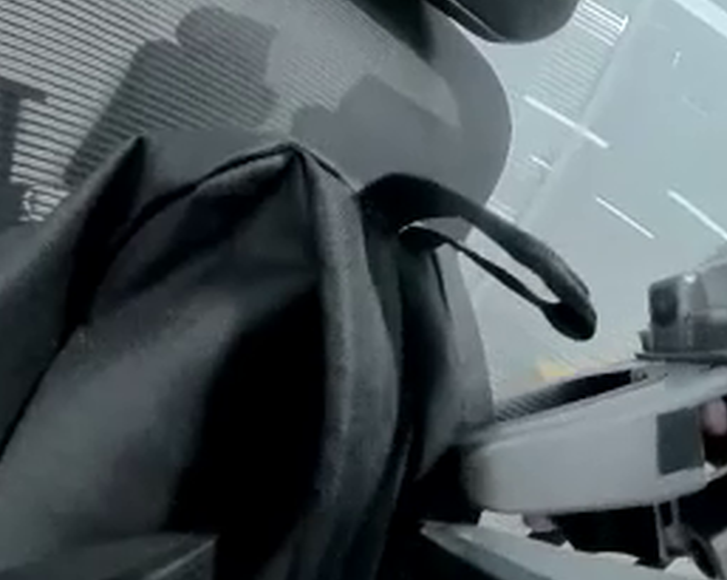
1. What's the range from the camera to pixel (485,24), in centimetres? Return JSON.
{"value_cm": 27}
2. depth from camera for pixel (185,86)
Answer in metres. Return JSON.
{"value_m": 0.21}
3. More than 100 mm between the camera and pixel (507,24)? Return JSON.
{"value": true}
